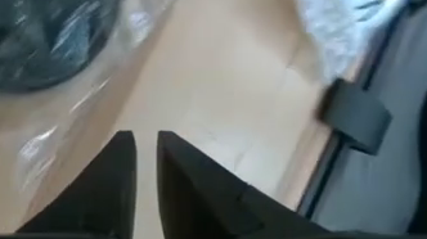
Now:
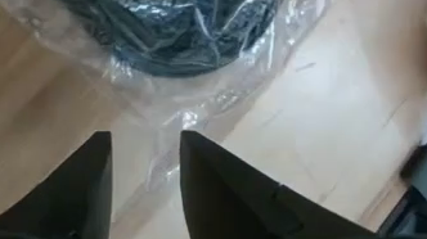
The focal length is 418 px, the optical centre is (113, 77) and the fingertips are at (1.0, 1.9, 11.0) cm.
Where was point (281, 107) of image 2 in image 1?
[165, 80]
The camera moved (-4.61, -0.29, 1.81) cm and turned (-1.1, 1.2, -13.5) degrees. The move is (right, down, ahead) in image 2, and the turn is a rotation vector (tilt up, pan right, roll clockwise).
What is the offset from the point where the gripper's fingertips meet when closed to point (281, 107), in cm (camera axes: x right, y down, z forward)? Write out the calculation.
Match in image 1: (165, 80)
Lens distortion: small
With the camera's turn undone = (165, 80) rotated by (1.1, -1.2, 13.5) degrees = (155, 83)
Parallax in x = 155 - 281 = -126 px
Pixels from centre = 155 - 113 = 42 px
Depth = (focal length * move right - pixels from centre * move ahead) / parallax = (418 * (-4.61) - 42 * 1.81) / (-126) = (-1926.98 - 76.02) / (-126) = -2003 / (-126) = 15.9 cm
Right of the camera = (x - centre x) * depth / focal length = (281 - 113) * 15.9 / 418 = 6.4 cm
Down from the camera = (y - centre y) * depth / focal length = (107 - 77) * 15.9 / 418 = 1.1 cm
Offset = (right, down, depth) - fingertips = (6.4, 1.1, 15.9) - (1.0, 1.9, 11.0) = (5.4, -0.8, 4.9) cm
Between the fingers? no
